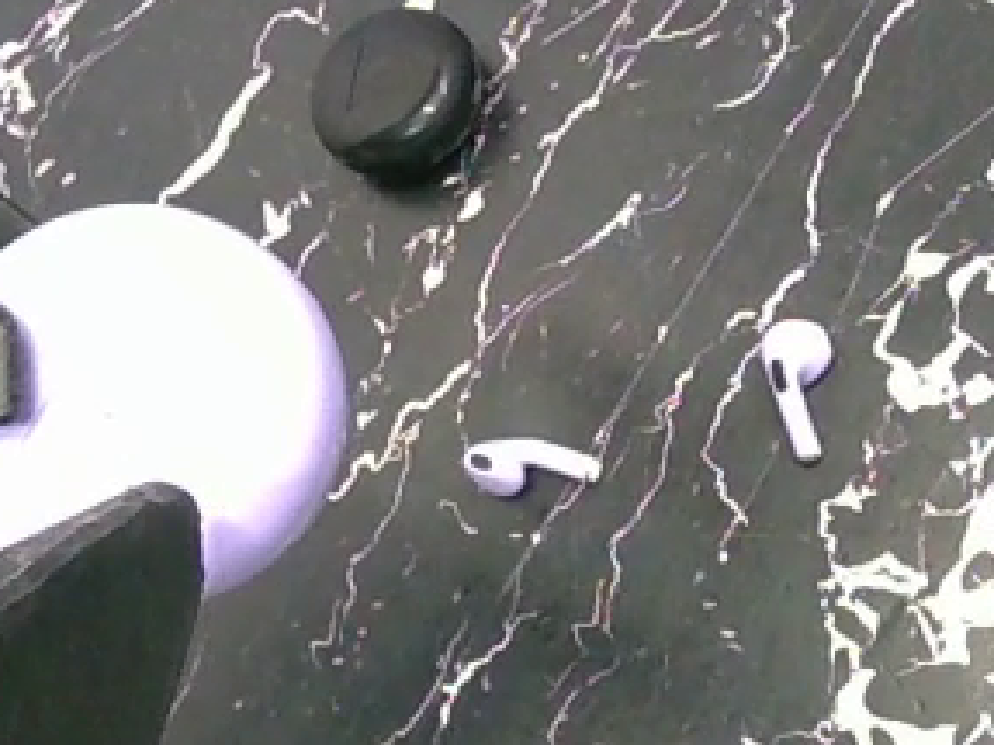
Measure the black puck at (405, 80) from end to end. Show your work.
Actual size ≈ 4.7 cm
Edges: (360, 170), (438, 15)
Size in pixels = √((438 − 360)² + (170 − 15)²) = 174 px
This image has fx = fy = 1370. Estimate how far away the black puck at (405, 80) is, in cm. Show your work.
Depth = focal length × actual size / size in pixels = 1370 × 4.7 / 174 = 37.0 cm
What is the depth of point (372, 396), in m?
0.362
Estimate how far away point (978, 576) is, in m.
0.298
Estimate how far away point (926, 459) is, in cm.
31.0
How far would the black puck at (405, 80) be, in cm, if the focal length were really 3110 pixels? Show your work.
Depth = focal length × actual size / size in pixels = 3110 × 4.7 / 174 = 84.0 cm
